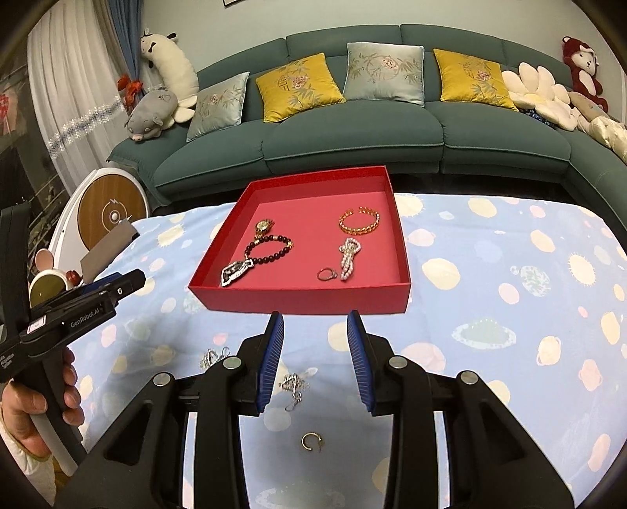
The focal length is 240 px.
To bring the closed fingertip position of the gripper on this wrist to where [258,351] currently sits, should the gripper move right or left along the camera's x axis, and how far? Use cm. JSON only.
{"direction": "left", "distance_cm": 2.2}

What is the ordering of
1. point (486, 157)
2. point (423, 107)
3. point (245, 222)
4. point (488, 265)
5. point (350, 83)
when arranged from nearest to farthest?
1. point (488, 265)
2. point (245, 222)
3. point (486, 157)
4. point (423, 107)
5. point (350, 83)

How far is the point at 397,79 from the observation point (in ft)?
2.902

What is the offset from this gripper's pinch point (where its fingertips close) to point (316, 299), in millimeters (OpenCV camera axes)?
(1, 7, 99)

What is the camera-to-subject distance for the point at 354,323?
10.6cm

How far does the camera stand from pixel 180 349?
247 mm

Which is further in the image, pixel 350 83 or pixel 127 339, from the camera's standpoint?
pixel 350 83

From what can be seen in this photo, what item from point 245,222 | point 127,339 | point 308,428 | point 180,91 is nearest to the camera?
point 308,428

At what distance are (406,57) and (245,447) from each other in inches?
56.65

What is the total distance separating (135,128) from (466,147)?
5.227 ft

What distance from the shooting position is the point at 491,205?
12.36 inches

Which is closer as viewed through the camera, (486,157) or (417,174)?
(486,157)

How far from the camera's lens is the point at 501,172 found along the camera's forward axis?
71.8 cm

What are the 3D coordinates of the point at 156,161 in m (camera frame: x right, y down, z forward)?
(-0.897, -0.528, 1.088)

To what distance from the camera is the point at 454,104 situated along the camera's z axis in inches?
31.37

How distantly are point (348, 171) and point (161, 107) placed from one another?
135.2 cm

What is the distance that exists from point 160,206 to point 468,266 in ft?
5.599

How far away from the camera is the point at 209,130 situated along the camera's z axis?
1.181 m

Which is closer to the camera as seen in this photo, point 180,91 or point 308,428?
point 308,428

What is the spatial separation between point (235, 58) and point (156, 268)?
5.140ft

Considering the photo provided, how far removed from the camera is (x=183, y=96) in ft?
4.268

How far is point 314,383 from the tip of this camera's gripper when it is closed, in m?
0.107

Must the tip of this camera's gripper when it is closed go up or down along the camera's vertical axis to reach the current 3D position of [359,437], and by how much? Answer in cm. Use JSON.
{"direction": "down", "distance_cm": 11.4}

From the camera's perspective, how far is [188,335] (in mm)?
261

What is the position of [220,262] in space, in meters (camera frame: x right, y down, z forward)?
(-0.130, 0.012, 0.318)

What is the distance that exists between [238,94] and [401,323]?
4.687 feet

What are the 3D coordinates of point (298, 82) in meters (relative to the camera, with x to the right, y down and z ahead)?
(-0.078, -0.878, 1.009)
